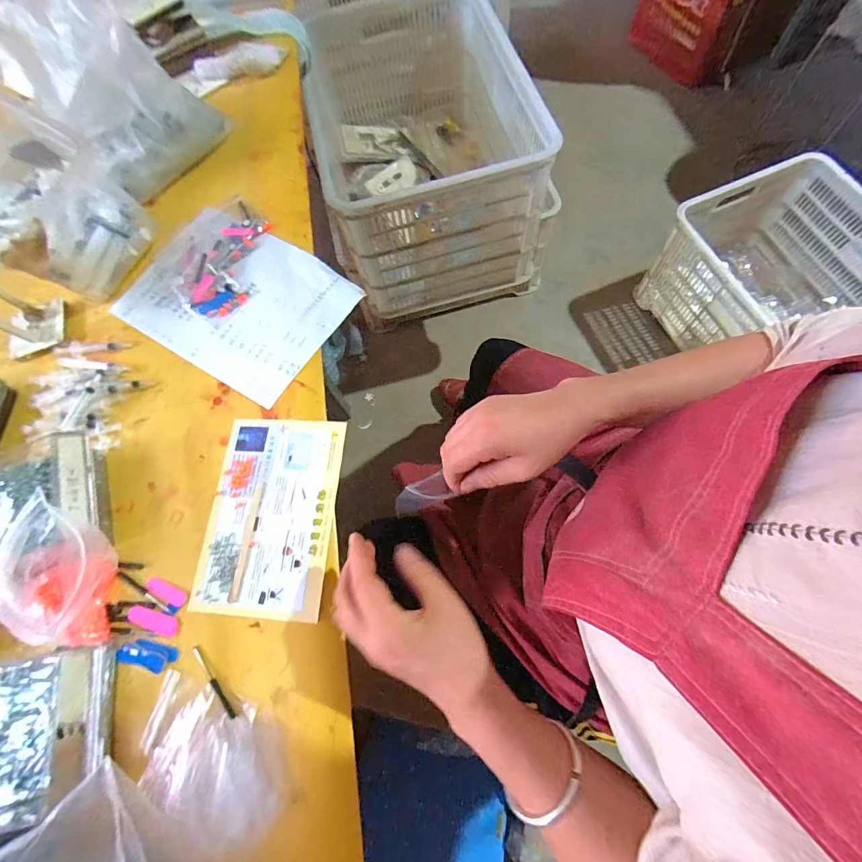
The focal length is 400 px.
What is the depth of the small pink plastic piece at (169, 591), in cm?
40.5
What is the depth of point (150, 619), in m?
0.39
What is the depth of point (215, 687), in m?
0.37
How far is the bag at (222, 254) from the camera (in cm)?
54.5
